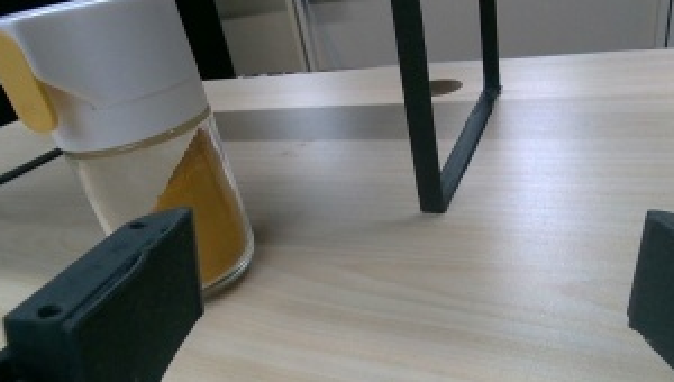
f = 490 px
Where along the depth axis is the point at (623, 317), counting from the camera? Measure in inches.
~5.5 in
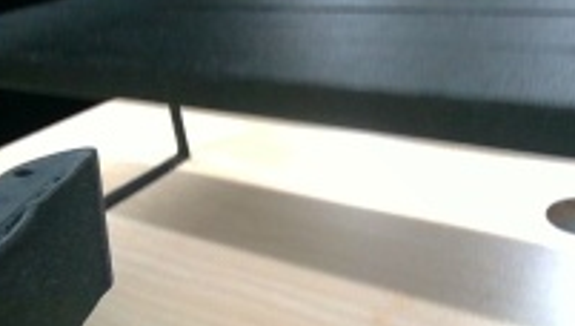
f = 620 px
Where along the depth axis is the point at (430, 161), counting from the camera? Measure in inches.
~16.5 in
